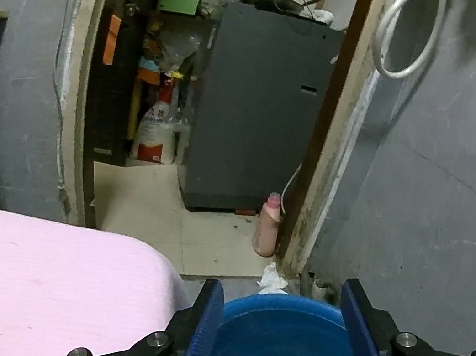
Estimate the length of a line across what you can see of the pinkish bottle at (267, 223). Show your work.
Real span ≈ 24.2 cm
Edges: (262, 256), (273, 192)
Span in pixels = √((273 − 262)² + (256 − 192)²) = 65 px
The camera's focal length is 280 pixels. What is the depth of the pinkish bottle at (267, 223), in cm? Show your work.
Distance from the camera = focal length × real span / span in pixels = 280 × 24.2 / 65 = 104.2 cm
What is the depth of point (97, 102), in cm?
111.7
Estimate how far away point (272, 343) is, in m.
0.396
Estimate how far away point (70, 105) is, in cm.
47.6
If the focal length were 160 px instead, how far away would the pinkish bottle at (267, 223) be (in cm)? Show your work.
Distance from the camera = focal length × real span / span in pixels = 160 × 24.2 / 65 = 59.6 cm
